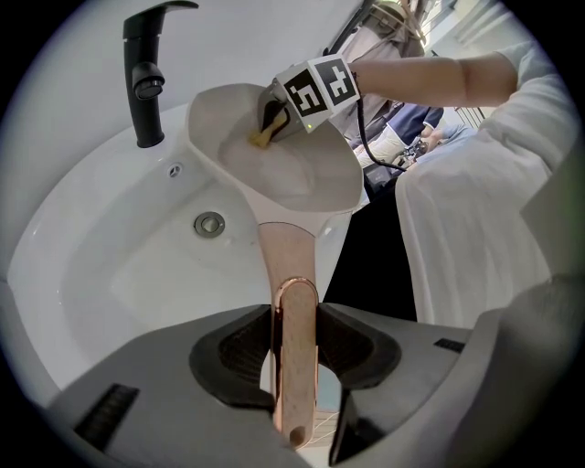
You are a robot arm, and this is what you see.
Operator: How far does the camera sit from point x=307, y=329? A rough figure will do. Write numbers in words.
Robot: eight centimetres
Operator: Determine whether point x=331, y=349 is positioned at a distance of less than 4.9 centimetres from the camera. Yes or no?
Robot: no
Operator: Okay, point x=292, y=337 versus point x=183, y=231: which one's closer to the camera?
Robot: point x=292, y=337
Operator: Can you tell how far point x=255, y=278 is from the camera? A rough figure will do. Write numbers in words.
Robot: twenty-four centimetres
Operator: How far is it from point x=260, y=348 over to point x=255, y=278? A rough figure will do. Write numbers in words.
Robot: eighteen centimetres
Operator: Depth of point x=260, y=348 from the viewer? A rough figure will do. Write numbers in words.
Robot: seven centimetres
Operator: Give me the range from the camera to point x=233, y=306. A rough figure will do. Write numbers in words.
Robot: twenty-one centimetres
